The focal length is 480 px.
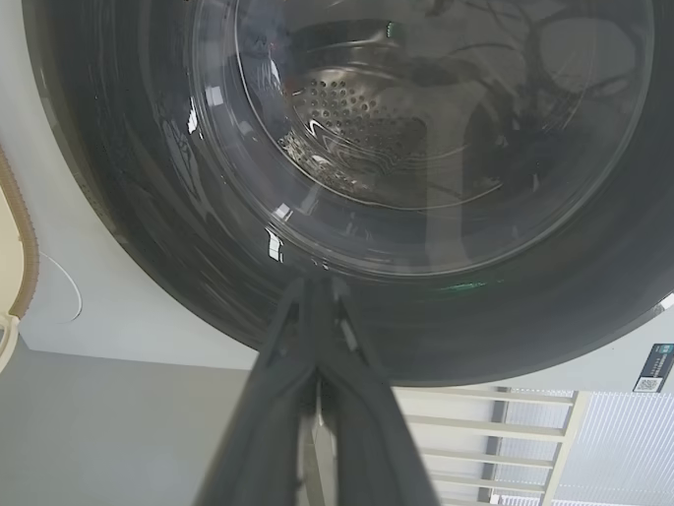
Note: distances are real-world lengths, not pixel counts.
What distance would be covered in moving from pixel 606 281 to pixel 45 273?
485mm

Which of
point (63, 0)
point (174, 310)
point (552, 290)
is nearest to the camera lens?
point (63, 0)

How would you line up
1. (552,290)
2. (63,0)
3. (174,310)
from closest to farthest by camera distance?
(63,0), (552,290), (174,310)

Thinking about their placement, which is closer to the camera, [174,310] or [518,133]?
[518,133]

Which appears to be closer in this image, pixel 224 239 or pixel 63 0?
pixel 63 0

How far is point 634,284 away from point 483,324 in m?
0.105

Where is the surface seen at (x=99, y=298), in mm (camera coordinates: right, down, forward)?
(-232, 45, 473)

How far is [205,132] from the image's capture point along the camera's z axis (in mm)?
340

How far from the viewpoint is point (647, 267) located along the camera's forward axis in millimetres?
318

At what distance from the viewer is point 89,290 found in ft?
1.534

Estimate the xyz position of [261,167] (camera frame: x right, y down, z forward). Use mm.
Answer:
(-59, -66, 368)

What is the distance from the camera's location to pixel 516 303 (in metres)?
0.361

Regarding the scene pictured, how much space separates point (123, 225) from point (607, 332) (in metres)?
0.358

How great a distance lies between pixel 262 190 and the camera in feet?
1.227

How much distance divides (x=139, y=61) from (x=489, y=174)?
0.248m

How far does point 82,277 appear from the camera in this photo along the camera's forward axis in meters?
0.458

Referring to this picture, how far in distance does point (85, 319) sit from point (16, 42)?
0.920 feet

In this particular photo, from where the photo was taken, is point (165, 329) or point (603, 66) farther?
point (165, 329)

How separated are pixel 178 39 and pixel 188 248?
14.6cm

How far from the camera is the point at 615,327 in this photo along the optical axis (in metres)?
0.344

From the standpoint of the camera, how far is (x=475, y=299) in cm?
36.8

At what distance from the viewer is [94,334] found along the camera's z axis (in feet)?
1.672

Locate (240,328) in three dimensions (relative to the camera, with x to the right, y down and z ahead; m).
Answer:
(-0.078, 0.061, 0.394)
